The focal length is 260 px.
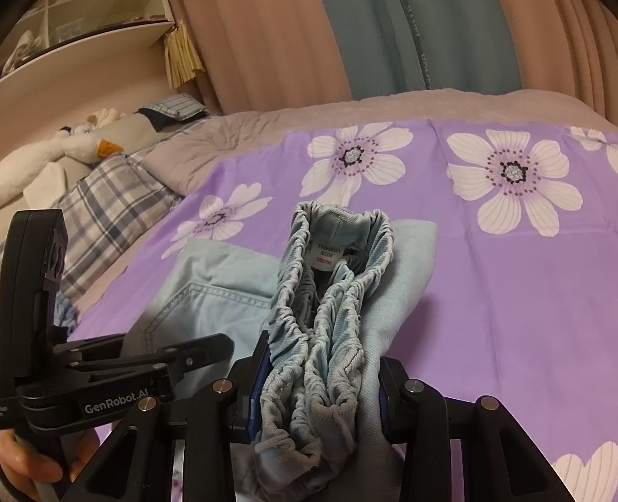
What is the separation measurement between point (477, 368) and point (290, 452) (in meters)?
0.152

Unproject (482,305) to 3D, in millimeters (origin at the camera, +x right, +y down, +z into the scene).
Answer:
(150, 45, 185)

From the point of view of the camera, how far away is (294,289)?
0.376ft

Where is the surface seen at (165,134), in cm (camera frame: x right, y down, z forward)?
(-67.6, -56.2, 100.6)

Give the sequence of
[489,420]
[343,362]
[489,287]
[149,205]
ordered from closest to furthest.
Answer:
[489,420] → [343,362] → [489,287] → [149,205]

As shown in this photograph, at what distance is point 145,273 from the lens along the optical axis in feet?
1.498

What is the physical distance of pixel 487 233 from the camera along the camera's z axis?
0.253 m

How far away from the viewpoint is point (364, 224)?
13.1cm

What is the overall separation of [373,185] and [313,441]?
388 millimetres

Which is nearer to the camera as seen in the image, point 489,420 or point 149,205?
point 489,420

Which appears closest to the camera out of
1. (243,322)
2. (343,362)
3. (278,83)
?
(343,362)

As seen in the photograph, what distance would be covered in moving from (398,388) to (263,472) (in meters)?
0.057

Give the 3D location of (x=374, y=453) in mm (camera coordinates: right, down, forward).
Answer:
(22, 70, 68)

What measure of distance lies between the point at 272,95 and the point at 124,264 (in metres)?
1.147

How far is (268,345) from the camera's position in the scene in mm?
103

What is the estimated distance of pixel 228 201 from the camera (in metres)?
0.613

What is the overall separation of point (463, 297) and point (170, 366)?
22.9 cm

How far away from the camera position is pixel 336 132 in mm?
520

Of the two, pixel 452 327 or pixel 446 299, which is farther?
pixel 446 299

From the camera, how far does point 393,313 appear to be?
11.3cm

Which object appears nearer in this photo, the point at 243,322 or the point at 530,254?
the point at 243,322

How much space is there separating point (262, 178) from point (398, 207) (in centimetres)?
36.7

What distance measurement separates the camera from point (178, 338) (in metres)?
0.167
